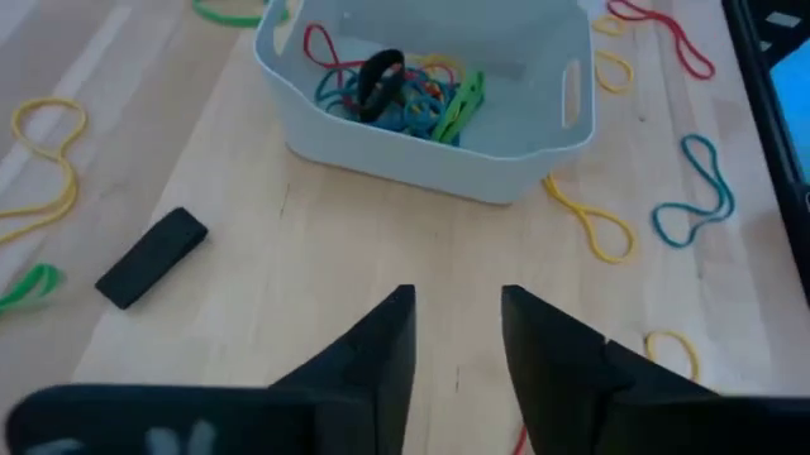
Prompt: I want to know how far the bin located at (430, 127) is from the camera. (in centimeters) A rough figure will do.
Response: 29 cm

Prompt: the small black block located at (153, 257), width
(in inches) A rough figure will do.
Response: 1 in

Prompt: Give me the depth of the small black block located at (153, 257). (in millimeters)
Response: 223 mm

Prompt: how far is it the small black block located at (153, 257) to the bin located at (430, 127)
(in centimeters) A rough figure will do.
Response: 19 cm

